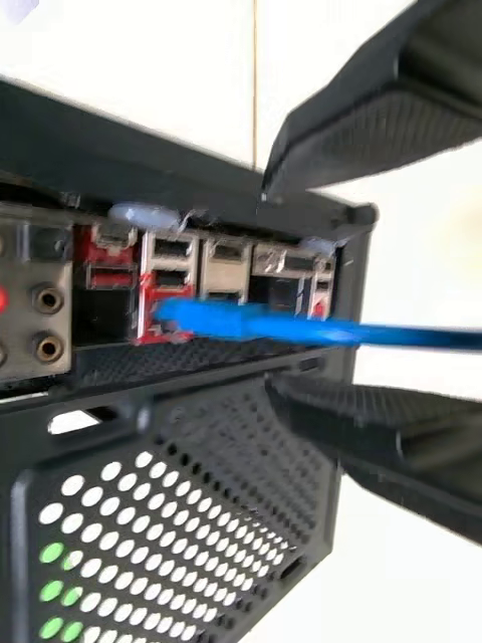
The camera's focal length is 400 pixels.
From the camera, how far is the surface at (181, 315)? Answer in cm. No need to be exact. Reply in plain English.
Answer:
It's roughly 12 cm from the lens.
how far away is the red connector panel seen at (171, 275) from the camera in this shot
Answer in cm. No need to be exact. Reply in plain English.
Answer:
It's 13 cm away.
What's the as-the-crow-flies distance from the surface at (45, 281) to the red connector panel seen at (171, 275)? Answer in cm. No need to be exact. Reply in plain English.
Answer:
I'd say 4 cm.
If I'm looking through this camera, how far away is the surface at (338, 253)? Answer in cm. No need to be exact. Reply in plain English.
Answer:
Approximately 19 cm.
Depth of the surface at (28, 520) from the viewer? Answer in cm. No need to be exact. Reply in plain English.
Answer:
It's roughly 10 cm from the lens.
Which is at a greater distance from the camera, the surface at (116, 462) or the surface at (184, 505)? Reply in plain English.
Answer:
The surface at (184, 505) is the farther one.
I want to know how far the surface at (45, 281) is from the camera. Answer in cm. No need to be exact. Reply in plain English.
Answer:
Around 10 cm.
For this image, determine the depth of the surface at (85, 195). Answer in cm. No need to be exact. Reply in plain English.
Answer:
The depth is 10 cm.
